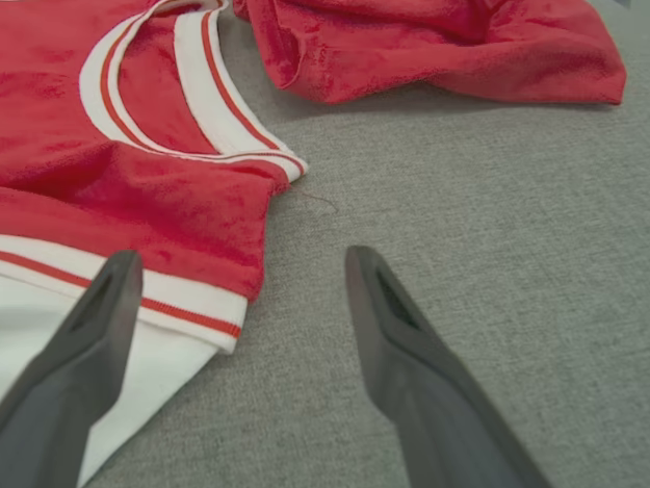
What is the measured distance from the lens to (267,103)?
22.9 cm

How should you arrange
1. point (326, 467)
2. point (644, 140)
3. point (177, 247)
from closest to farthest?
point (326, 467) < point (177, 247) < point (644, 140)

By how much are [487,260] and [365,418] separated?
70 mm

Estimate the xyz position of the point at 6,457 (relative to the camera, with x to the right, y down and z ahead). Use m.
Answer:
(-0.039, 0.027, 0.058)

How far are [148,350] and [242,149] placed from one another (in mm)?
91

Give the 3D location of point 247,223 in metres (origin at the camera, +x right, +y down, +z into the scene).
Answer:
(-0.024, -0.006, 0.157)

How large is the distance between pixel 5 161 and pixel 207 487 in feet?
0.418

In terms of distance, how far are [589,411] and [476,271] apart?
0.163ft

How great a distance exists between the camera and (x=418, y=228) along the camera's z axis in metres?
0.190

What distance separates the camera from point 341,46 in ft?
0.722

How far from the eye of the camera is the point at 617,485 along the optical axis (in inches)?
5.71

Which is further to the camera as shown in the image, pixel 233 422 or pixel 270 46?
pixel 270 46

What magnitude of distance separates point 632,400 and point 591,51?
0.478 ft

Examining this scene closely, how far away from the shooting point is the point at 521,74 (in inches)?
9.00

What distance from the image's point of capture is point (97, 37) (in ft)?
0.803

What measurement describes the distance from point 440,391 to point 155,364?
0.093m

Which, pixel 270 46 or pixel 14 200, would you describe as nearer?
pixel 14 200

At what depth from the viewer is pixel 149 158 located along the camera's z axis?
0.167m

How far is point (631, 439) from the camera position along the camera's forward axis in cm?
15.3

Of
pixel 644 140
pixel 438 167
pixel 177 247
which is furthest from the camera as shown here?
pixel 644 140

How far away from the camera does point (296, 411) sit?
0.482 feet

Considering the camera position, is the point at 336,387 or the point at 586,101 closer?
the point at 336,387

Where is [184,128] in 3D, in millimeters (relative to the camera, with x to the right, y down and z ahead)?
(-59, -49, 210)
